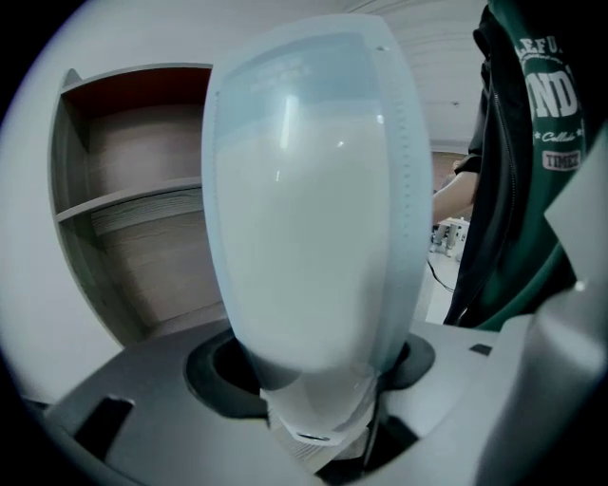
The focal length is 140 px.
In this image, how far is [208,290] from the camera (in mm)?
363

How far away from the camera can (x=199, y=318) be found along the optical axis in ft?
1.055

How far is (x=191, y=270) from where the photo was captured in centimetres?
32.1

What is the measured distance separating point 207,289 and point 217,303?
5.7 centimetres

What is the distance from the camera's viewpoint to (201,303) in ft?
1.163

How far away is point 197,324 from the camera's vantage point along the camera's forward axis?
302 mm

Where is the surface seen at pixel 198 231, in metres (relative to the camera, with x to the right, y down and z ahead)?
(-0.271, -0.030, 0.311)

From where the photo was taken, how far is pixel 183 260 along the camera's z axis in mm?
302

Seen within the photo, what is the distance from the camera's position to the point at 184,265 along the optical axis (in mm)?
306

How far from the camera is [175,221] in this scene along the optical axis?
0.268 m

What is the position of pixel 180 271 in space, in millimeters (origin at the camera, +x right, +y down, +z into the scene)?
(-327, 74, 300)

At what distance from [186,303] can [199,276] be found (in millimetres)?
95

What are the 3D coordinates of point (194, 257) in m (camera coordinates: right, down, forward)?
(-0.292, 0.039, 0.320)

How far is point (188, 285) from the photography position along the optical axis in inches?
12.64
